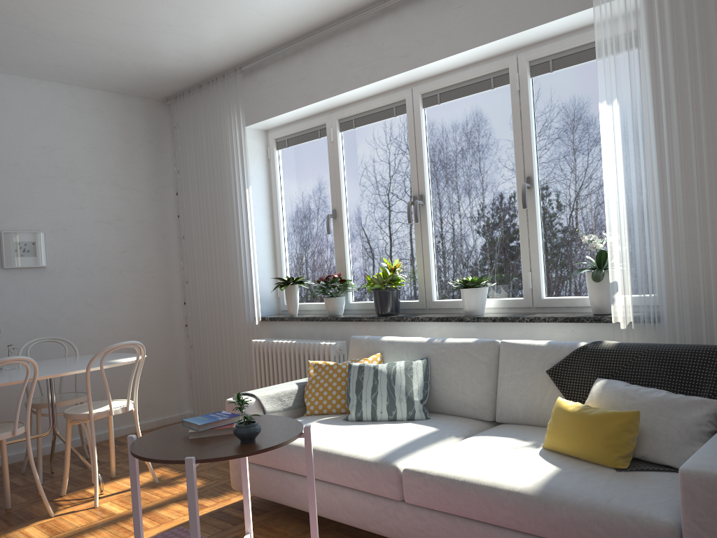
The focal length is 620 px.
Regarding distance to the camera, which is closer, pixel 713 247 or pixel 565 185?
pixel 713 247

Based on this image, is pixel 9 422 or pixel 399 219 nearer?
pixel 9 422

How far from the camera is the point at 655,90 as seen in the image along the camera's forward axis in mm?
2783

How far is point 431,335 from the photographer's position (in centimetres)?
380

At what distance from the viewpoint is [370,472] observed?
264cm

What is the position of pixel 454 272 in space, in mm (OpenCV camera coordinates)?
(615, -45, 3964)

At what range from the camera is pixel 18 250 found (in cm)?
466

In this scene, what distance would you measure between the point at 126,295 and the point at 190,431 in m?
3.37

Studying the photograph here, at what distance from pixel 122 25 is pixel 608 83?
9.73 feet

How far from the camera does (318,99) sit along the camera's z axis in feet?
14.3

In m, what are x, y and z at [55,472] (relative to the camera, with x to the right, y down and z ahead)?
(-2.09, 1.33, 4.28)

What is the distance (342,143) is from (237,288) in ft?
4.66

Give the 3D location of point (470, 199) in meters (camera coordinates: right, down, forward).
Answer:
(0.70, -0.50, 3.85)

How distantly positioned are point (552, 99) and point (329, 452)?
225 cm

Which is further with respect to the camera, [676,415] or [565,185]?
[565,185]

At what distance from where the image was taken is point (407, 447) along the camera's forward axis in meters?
2.73

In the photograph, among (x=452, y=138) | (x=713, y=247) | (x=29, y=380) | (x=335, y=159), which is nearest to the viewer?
(x=713, y=247)

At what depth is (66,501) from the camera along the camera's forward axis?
12.0 feet

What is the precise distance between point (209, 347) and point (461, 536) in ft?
11.2

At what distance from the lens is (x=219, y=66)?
4.83 metres

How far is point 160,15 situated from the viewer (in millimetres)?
3851

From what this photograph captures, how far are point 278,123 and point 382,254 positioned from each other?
1424 millimetres

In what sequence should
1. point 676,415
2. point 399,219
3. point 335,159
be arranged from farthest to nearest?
point 335,159 → point 399,219 → point 676,415
